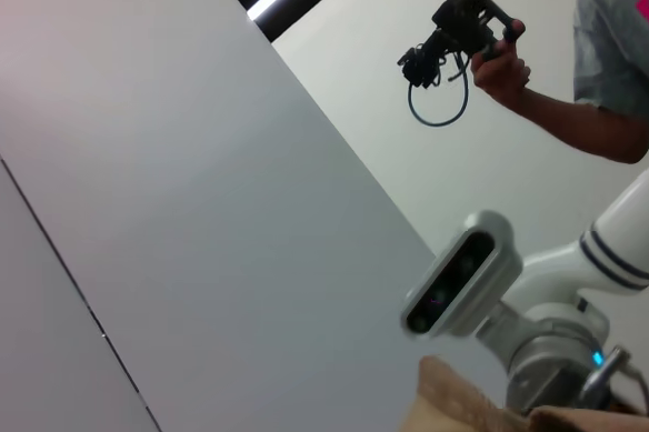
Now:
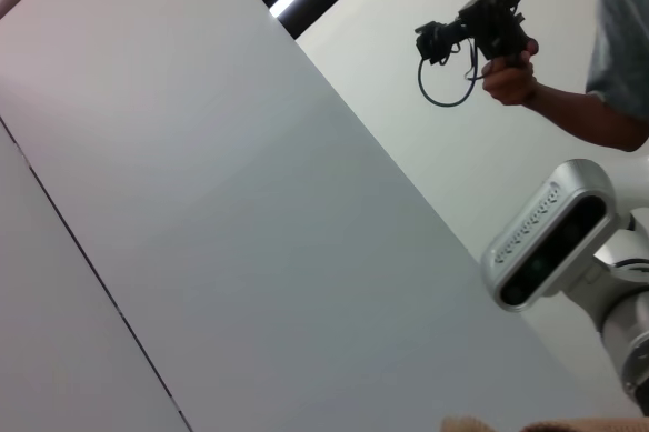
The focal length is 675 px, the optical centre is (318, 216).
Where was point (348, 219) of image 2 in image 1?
[317, 221]
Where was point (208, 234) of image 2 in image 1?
[179, 233]
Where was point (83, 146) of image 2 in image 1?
[57, 140]
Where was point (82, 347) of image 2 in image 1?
[49, 341]
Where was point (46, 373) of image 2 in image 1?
[12, 366]
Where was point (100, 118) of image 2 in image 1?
[75, 113]
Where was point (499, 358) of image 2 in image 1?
[459, 361]
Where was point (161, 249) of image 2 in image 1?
[132, 246]
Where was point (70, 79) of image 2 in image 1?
[46, 74]
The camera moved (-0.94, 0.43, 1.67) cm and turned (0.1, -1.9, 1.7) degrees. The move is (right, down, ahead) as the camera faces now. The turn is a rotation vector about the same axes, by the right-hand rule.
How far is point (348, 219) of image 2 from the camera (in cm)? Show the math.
Match in image 1: (317, 221)
Lens distortion: small
Without the rotation = (317, 221) rotated by (-0.1, 1.9, -1.7) degrees = (340, 222)
Shift in x = 340 - 348 = -8 px, too small to triangulate
Depth by eye ~ 84.0 cm
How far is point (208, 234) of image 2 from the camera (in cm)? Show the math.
Match in image 1: (179, 233)
Lens distortion: small
Without the rotation = (179, 233) rotated by (-0.1, 1.9, -1.7) degrees = (203, 238)
Shift in x = 203 - 208 = -5 px, too small to triangulate
Depth by eye ~ 87.4 cm
